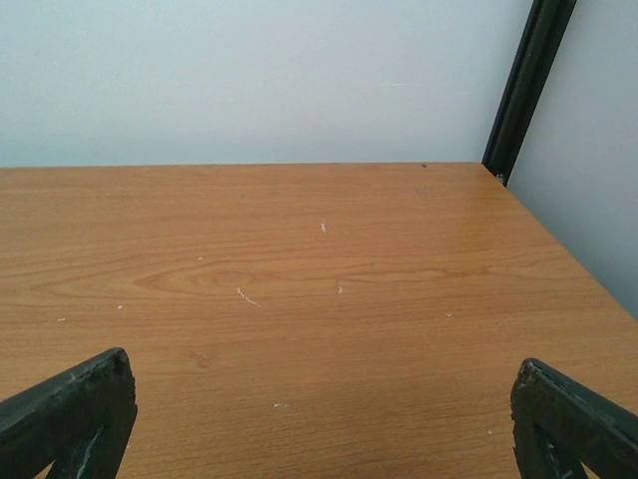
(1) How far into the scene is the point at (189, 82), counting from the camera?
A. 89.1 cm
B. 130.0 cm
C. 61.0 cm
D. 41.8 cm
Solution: D. 41.8 cm
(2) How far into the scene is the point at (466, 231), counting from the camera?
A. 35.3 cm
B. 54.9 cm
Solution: A. 35.3 cm
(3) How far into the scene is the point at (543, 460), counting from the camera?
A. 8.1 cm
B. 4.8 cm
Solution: A. 8.1 cm
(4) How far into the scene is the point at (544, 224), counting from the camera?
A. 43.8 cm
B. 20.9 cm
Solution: A. 43.8 cm
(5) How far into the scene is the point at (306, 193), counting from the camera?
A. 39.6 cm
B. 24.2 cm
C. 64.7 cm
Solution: A. 39.6 cm
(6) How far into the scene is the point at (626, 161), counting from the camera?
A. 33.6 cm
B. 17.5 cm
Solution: A. 33.6 cm
